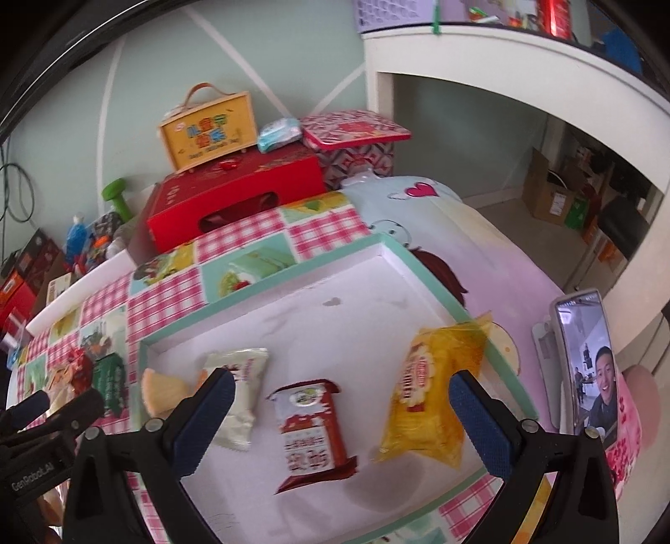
1. I need the actual distance from the red-brown packet at column 312, row 430 to pixel column 473, row 188, not the on-screen one. If it isn't there, say "not visible".
121.9 centimetres
2. Say the depth of the red gift box at column 238, row 197. If it isn't there, say "not visible".
40.7 centimetres
3. How far from the camera would you say pixel column 380, row 419 is?
17.9 centimetres
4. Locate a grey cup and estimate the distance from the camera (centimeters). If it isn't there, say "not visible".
not visible
